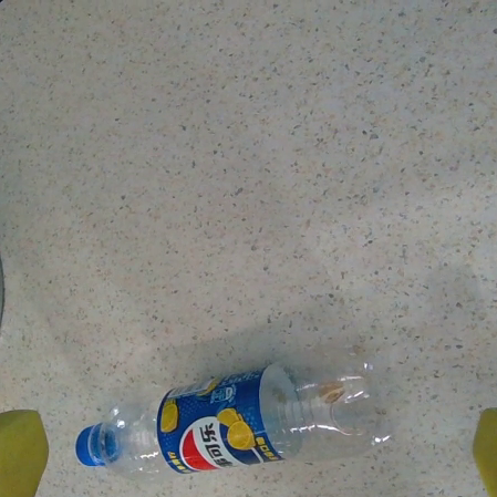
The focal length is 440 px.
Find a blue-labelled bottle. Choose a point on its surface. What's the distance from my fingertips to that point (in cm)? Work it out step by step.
Where the fingertips would meet: pixel (258, 431), depth ≈ 9.3 cm
Blue-labelled bottle: pixel (278, 412), depth ≈ 25.1 cm
Forward = object depth - fingertip depth = 25.1 - 9.3 = 15.8 cm
Right of the fingertips ≈ 1.4 cm
Down from the fingertips ≈ 4.8 cm
Distance = √(forward² + right² + down²) = √(15.8² + 1.4² + 4.8²) = 16.6 cm
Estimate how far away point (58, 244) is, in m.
0.394
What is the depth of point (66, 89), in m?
0.400
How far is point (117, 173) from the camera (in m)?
0.369
